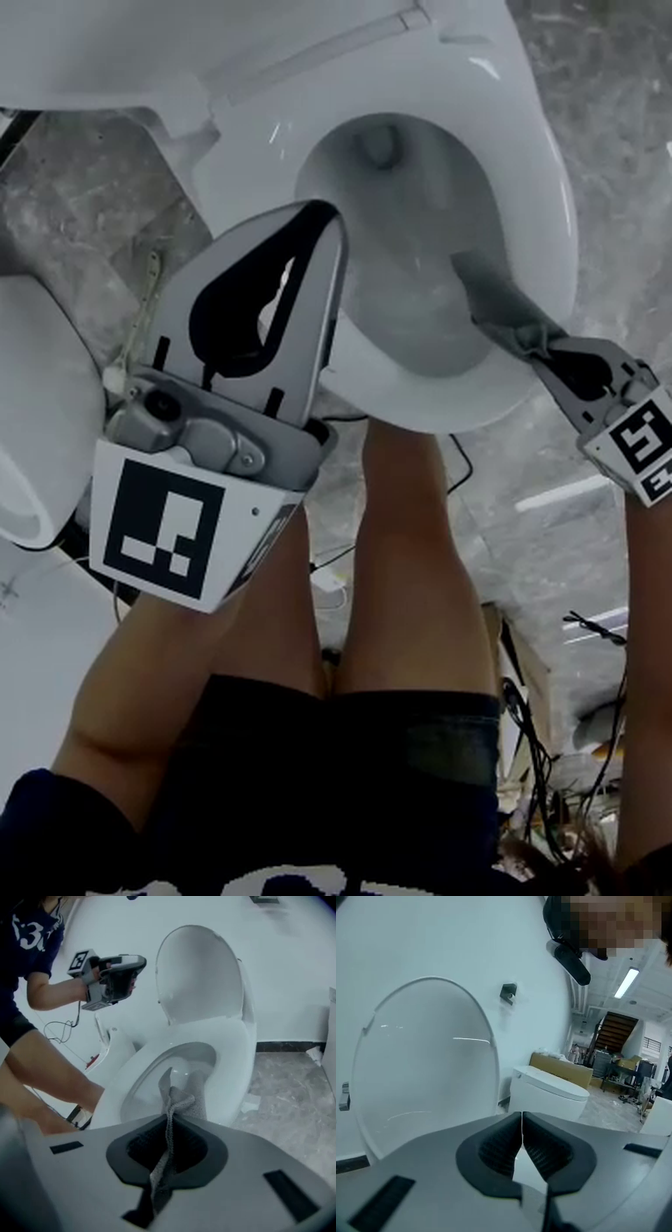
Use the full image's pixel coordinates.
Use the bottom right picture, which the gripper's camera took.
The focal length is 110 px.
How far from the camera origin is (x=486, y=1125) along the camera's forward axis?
0.082 metres

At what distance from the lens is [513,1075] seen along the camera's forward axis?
3.431ft

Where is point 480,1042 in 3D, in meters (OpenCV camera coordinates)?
(-0.068, -0.063, 0.333)

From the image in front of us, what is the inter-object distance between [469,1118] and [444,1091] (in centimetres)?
11.5

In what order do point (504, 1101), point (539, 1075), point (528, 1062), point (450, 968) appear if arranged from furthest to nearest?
point (528, 1062)
point (504, 1101)
point (539, 1075)
point (450, 968)

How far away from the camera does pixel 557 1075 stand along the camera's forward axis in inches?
53.48

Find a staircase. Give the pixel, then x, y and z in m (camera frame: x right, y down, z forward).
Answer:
[617,1029], at (4.526, -1.386, 3.117)

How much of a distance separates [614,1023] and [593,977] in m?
2.429

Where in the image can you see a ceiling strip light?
(628, 982)

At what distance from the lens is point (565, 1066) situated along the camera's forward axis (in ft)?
4.288

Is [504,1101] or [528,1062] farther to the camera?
[528,1062]

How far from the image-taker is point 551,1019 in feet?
6.160

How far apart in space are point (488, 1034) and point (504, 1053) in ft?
2.384

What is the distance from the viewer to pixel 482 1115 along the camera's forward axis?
35.4 centimetres

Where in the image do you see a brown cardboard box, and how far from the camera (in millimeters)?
(561, 1068), 1334 millimeters

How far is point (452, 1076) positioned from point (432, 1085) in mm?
56

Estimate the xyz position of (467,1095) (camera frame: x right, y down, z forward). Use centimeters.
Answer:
(-10.6, 9.0, 32.5)

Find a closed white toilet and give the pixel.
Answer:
(548,1090)

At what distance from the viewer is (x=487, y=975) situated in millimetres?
633

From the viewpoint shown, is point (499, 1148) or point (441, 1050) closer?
point (499, 1148)

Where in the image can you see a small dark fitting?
[508,992]

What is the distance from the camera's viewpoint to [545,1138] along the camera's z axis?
0.072m
